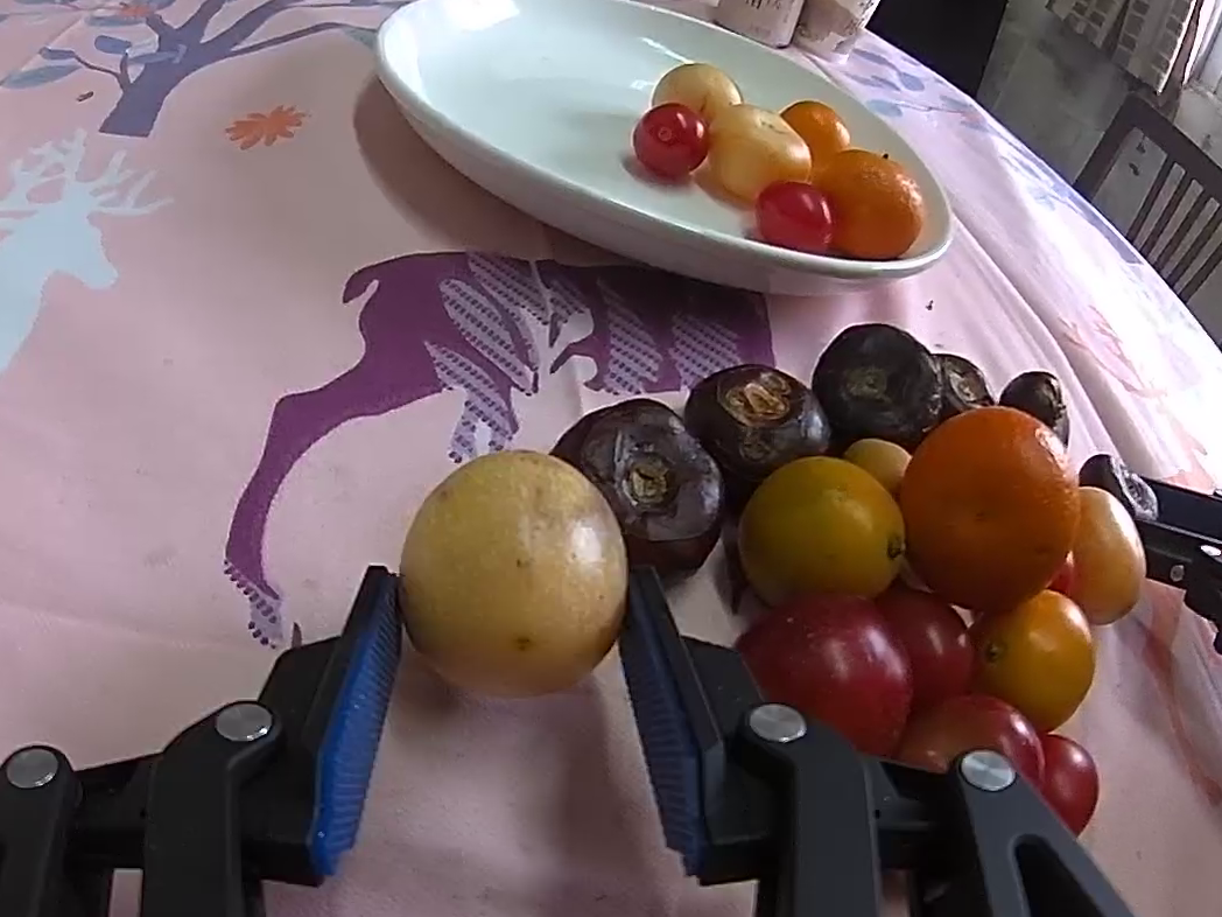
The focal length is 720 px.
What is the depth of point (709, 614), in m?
0.153
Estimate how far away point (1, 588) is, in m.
0.120
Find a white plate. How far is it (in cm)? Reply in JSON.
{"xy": [527, 88], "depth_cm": 30.7}
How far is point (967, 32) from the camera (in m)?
1.200
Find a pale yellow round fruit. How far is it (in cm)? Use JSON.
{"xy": [514, 557], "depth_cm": 10.3}
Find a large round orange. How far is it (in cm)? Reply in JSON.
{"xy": [987, 492], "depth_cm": 12.4}
